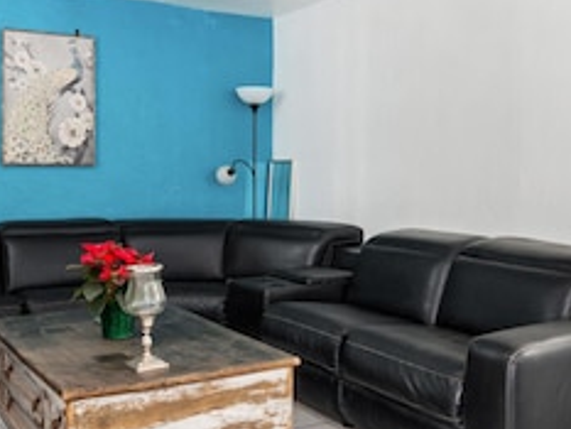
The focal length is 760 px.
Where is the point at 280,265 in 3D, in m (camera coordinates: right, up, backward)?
(-0.02, -0.33, -5.04)

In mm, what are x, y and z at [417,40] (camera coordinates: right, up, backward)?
(835, 1099, -4639)

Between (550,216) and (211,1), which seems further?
(211,1)

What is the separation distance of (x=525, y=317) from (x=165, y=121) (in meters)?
3.33

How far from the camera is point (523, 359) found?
2694 millimetres

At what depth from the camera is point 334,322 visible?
365 centimetres

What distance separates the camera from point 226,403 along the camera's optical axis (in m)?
2.61

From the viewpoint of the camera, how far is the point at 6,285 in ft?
15.5

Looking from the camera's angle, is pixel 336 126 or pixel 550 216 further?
pixel 336 126

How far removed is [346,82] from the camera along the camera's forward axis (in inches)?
210

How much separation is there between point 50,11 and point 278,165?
2.03 m

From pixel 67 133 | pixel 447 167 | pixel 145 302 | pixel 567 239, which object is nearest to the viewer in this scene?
pixel 145 302

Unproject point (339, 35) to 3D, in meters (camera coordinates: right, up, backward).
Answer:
(0.40, 1.31, -5.38)

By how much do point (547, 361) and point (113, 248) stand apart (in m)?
1.63

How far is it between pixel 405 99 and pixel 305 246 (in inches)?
45.8

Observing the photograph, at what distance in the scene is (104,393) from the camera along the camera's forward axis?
2.38m

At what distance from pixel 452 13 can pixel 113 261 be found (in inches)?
104

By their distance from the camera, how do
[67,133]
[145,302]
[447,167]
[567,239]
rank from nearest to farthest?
[145,302] < [567,239] < [447,167] < [67,133]

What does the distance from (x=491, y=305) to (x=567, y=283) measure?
39 centimetres

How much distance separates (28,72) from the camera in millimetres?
5173

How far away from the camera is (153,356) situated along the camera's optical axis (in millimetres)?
2681

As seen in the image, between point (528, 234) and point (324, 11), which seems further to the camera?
point (324, 11)

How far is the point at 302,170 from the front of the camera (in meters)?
5.87
